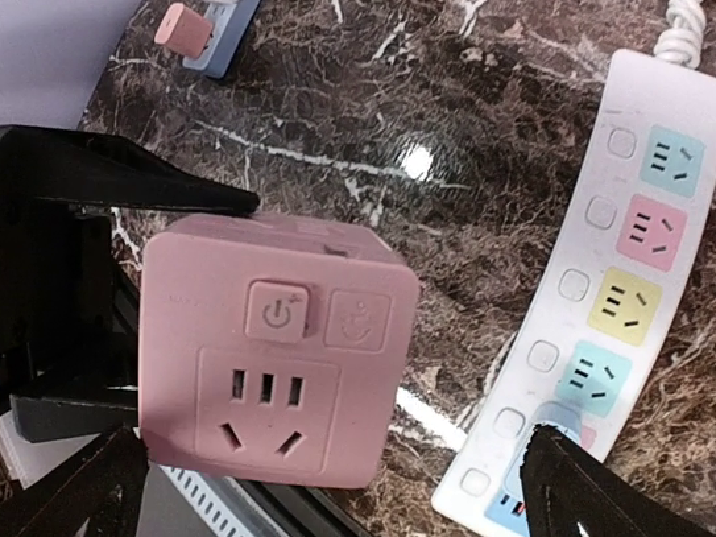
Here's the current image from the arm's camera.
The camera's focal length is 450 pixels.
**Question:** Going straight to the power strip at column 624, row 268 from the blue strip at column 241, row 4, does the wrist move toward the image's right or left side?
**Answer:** right

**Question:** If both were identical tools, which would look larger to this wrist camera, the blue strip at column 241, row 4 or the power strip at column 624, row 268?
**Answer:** the power strip

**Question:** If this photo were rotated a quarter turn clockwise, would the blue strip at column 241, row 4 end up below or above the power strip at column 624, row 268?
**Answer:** above

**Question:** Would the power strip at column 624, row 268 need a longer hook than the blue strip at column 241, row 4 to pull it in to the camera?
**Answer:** no

